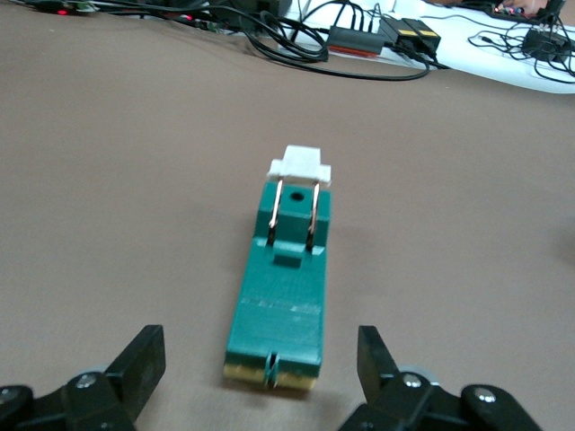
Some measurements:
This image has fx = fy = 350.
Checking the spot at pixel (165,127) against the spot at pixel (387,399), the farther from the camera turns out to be the spot at pixel (165,127).
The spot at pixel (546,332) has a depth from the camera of 0.210 m.
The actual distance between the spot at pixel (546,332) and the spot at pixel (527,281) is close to 0.040 m.
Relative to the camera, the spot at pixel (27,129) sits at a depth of 0.300 m.
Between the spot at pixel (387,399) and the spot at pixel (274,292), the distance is 0.084 m.
